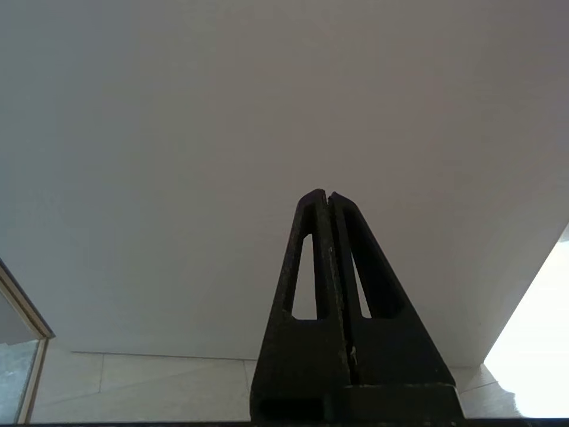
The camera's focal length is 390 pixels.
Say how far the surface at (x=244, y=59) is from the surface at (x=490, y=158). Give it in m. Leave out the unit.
0.336
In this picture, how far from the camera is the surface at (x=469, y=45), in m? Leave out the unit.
0.411
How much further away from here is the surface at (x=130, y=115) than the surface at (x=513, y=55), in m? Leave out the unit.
0.069
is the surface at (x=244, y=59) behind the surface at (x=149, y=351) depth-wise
No
